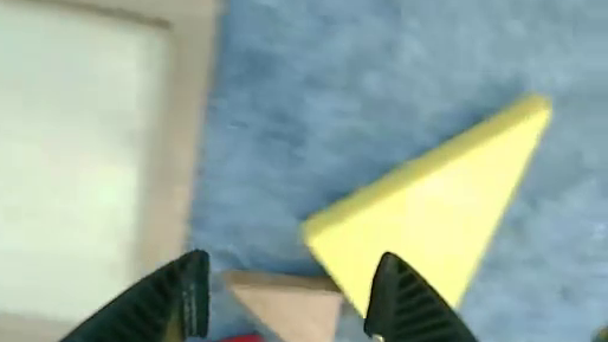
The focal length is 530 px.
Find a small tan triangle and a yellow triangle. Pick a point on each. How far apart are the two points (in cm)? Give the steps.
Small tan triangle: pixel (292, 315), depth: about 15.7 cm
Yellow triangle: pixel (432, 210), depth: about 14.0 cm
Offset across the image: about 4.8 cm
Depth offset = 15.7 - 14.0 = 1.7 cm
Distance = sqrt(offset across the image^2 + depth offset^2) = sqrt(4.8^2 + 1.7^2) = 5.1 cm
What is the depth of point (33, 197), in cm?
14.7
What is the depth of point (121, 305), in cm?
9.8
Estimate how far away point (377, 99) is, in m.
0.13
